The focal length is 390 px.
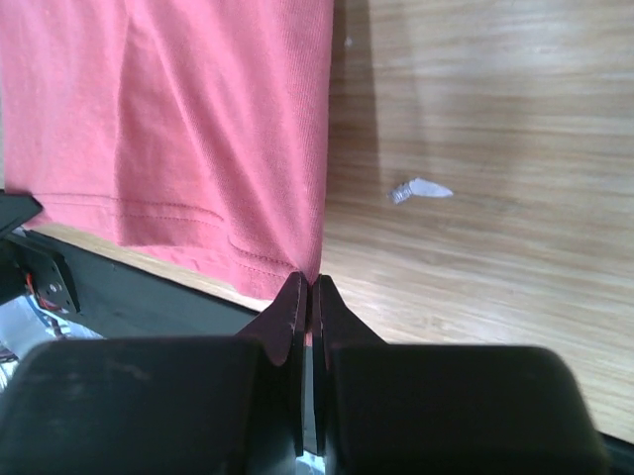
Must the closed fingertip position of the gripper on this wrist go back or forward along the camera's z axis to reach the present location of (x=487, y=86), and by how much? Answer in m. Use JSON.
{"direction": "back", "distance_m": 0.028}

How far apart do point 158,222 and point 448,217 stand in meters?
0.144

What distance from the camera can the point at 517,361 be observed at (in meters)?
0.034

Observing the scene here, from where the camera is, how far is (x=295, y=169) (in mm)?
147

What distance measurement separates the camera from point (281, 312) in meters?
0.102

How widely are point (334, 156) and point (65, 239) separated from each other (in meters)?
0.307

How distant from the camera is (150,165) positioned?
0.195 m

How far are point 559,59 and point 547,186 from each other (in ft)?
0.124

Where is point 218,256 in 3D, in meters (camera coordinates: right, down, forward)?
(-0.051, 0.010, 0.198)

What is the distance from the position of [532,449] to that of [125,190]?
0.685 feet

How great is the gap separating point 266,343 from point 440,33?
0.355 feet

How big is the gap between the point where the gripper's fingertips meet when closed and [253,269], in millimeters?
36

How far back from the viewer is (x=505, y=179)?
0.428ft

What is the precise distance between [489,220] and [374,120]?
0.184 ft

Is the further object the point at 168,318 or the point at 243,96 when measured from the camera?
the point at 168,318

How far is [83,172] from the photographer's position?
0.771ft

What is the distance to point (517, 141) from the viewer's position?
12.4 centimetres

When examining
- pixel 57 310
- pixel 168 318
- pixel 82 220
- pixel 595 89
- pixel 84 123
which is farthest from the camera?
pixel 57 310

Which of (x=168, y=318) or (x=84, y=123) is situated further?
(x=168, y=318)

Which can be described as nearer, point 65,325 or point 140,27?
point 140,27

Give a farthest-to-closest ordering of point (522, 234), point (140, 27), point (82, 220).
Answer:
point (82, 220) → point (140, 27) → point (522, 234)

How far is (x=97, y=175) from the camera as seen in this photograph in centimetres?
22.9

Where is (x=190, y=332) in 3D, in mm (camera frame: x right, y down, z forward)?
(-97, 72, 293)

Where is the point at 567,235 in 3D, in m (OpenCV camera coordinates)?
(0.083, -0.001, 0.128)

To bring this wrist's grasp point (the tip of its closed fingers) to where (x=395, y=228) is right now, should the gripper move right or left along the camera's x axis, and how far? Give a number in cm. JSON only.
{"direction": "right", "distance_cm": 3.5}

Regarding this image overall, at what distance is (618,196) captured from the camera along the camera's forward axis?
11.5cm

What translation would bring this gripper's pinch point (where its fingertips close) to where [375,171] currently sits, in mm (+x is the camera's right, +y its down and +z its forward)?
(26, -44, 6)
